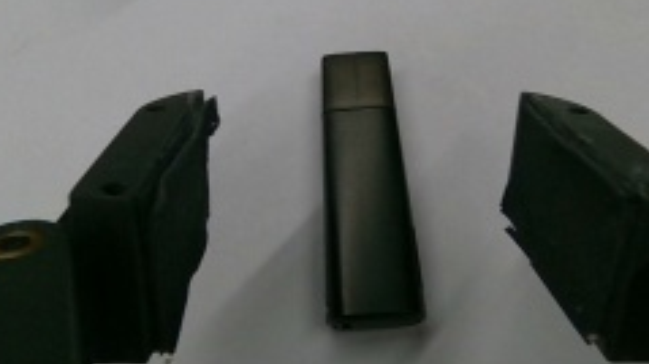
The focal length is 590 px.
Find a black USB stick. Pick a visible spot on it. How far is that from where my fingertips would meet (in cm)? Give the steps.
Where the fingertips would meet: at (376, 146), depth ~ 11.2 cm
Black USB stick: at (370, 191), depth ~ 12.0 cm
Ahead = object depth - fingertip depth = 12.0 - 11.2 = 0.8 cm
Right of the fingertips ~ 0.0 cm
Down from the fingertips ~ 0.9 cm
Straight-line distance = sqrt(ahead**2 + right**2 + down**2) = sqrt(0.8**2 + 0.0**2 + 0.9**2) = 1.2 cm
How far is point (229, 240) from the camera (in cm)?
12.6
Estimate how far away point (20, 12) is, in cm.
16.0
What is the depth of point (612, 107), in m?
0.136
